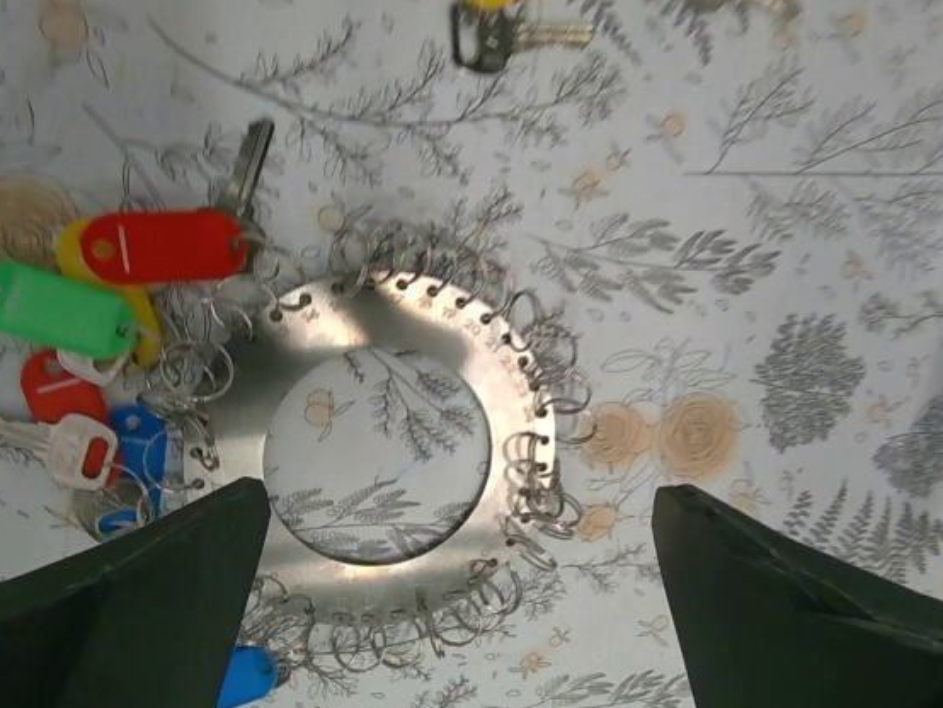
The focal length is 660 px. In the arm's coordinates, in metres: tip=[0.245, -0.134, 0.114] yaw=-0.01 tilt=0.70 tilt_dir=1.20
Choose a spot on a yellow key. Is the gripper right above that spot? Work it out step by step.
Yellow key: pixel (70, 261)
Going straight down, the gripper lands at: (380, 403)
Offset right in the picture ≈ -0.098 m
Offset up in the picture ≈ 0.051 m
Picture right, in the arm's axes = (cos(yaw), sin(yaw)) = (cos(-0.01), sin(-0.01)) = (1.000, -0.010)
Picture up, in the arm's axes = (-sin(yaw), cos(yaw)) = (0.010, 1.000)
Move = offset right * picture right + offset up * picture up = -0.098 * (1.000, -0.010) + 0.051 * (0.010, 1.000) = (-0.097, 0.052) m
Goal = tip + move = (0.245, -0.134) + (-0.097, 0.052) = (0.148, -0.082) m
Length of the move = sqrt((-0.097)^2 + 0.052^2) = 0.110 m
Lined up (within 0.02 m)? 0.110 >= 0.02, so no
